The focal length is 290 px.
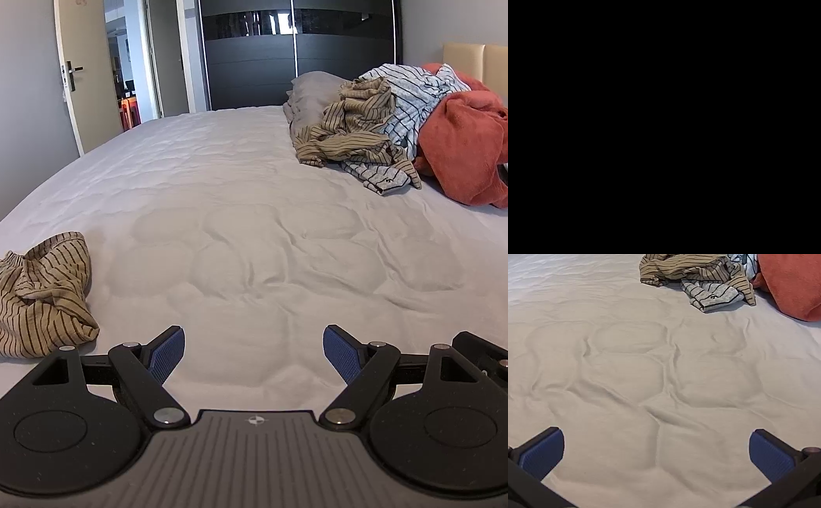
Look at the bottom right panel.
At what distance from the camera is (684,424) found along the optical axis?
321 millimetres

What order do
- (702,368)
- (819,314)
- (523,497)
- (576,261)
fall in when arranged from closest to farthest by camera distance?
(523,497) < (702,368) < (819,314) < (576,261)

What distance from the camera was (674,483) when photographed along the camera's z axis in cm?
26.1

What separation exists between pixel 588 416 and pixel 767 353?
27.7cm

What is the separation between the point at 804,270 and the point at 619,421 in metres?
0.427

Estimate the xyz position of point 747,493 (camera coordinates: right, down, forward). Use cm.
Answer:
(7.7, 10.5, 24.8)

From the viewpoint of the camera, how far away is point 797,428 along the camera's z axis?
0.307m

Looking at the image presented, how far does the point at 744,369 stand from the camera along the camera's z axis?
398 mm

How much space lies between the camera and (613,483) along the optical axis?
0.858 ft

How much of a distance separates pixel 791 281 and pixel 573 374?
427mm

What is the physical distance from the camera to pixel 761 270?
555mm

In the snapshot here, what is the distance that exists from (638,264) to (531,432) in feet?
2.295

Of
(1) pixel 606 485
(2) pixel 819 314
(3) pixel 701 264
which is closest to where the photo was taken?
(1) pixel 606 485

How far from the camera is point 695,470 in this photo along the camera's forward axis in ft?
0.891

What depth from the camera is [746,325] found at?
1.654ft

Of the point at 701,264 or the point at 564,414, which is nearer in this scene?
the point at 564,414

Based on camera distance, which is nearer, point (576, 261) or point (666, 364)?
point (666, 364)

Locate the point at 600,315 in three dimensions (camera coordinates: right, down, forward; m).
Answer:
(-0.126, -0.127, 0.552)

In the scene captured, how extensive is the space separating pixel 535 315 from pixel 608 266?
1.257ft

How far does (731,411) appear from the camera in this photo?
1.100 ft

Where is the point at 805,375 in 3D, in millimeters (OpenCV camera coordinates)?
(201, -6, 384)

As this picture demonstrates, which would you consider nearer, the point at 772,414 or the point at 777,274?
the point at 772,414

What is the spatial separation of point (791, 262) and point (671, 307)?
0.853 ft
